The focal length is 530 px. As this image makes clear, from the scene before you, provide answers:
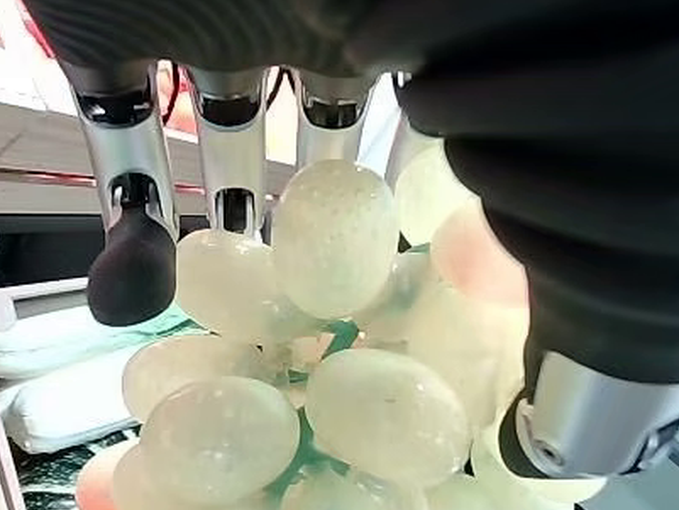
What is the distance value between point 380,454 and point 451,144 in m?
0.057

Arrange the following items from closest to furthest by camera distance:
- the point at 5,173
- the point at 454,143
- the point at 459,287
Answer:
the point at 454,143 < the point at 459,287 < the point at 5,173

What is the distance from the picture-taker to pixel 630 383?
69 mm

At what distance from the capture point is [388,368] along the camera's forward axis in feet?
0.334

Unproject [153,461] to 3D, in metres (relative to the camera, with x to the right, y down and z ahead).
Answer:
(-0.036, 0.039, 0.095)

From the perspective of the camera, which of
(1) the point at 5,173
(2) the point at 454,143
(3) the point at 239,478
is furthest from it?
(1) the point at 5,173

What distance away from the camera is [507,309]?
11.5 cm

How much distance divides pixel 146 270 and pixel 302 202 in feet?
0.107

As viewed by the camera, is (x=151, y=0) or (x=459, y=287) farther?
(x=459, y=287)

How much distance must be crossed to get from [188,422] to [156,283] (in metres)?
0.027

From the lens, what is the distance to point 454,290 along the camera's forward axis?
0.383 ft

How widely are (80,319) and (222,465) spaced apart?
435mm

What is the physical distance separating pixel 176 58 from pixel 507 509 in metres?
0.113

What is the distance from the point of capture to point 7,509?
33.4 centimetres

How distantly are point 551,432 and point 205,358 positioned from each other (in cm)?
7.8

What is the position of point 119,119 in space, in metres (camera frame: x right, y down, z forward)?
(-0.043, -0.026, 0.106)

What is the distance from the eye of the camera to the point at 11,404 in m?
0.404

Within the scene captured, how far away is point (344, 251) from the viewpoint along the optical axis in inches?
4.03

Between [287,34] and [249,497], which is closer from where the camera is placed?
[287,34]

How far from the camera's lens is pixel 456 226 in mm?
111

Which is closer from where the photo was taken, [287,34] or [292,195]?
[287,34]

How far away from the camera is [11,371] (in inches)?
16.28

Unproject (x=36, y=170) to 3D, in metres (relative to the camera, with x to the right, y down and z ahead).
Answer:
(-0.195, -0.054, 0.339)
